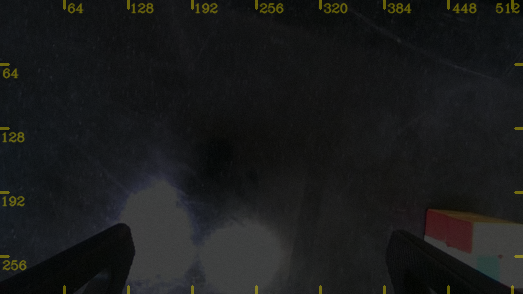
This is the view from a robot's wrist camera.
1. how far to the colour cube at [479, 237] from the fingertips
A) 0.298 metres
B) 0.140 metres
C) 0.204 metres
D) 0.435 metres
C)
